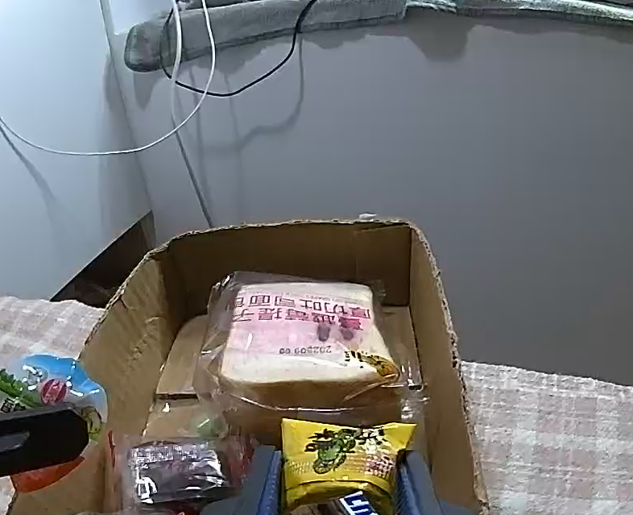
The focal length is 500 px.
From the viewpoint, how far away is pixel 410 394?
244 millimetres

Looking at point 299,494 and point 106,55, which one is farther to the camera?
point 106,55

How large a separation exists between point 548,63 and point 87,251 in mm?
668

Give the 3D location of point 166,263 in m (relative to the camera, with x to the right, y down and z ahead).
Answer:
(-0.094, 0.002, 0.303)

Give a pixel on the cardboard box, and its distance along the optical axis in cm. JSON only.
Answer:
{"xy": [444, 329], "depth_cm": 21.0}

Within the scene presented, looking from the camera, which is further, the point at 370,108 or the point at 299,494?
the point at 370,108

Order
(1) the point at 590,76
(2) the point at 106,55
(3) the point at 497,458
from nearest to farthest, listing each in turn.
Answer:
(3) the point at 497,458, (1) the point at 590,76, (2) the point at 106,55

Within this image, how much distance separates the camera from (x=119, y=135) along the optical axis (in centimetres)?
72.9

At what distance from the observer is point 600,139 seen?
0.503 metres

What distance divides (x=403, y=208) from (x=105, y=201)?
446 millimetres

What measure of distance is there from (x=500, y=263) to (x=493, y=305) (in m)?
0.071

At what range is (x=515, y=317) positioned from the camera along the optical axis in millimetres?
665

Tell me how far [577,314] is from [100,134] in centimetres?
74.2

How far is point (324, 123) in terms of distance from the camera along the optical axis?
0.633 m

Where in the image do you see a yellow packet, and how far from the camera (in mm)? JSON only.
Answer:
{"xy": [344, 462], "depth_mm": 107}

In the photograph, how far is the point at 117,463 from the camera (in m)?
0.188

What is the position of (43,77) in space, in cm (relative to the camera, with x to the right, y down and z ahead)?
(-36.6, -25.8, 57.2)

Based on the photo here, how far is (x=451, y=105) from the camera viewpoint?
1.832 feet

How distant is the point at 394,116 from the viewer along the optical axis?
1.948 feet
